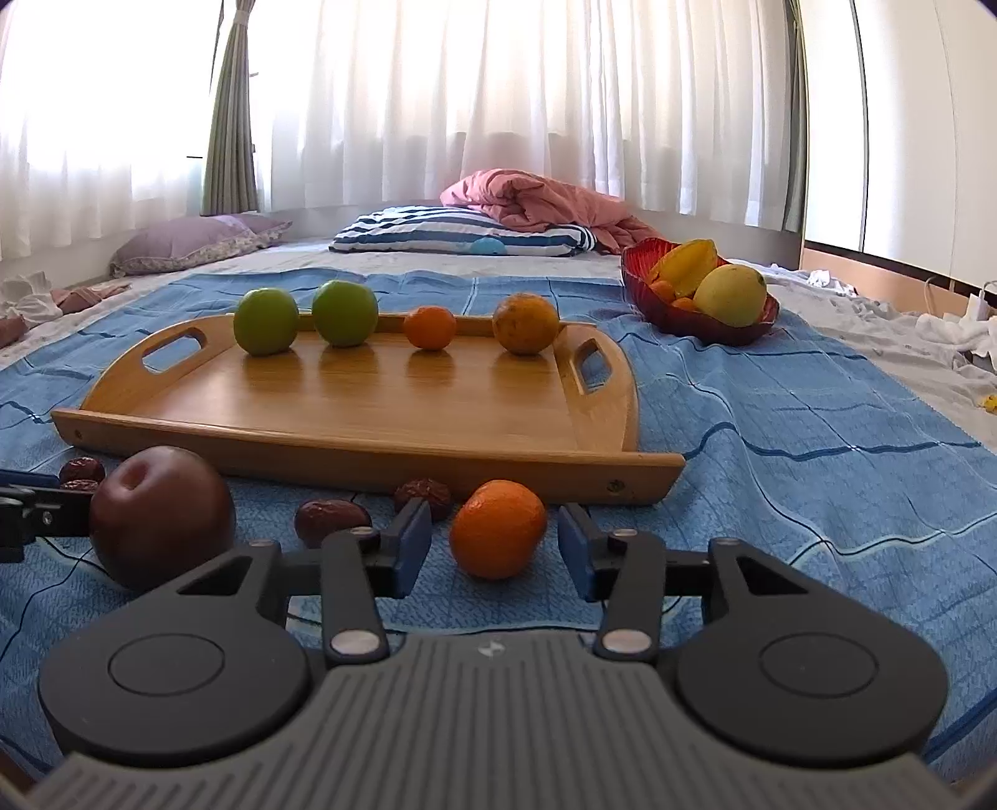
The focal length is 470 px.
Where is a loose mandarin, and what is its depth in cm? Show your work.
Location: (500, 529)
Endpoints: (457, 512), (536, 549)
Size in the image = sqrt((536 - 457)^2 + (549 - 512)^2) = 87 px
True size: about 3.0 cm
Distance from the camera = focal length * true size / size in the image = 470 * 3.0 / 87 = 16.2 cm
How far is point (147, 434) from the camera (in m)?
0.202
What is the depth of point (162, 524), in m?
0.123
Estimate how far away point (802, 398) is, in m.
0.330
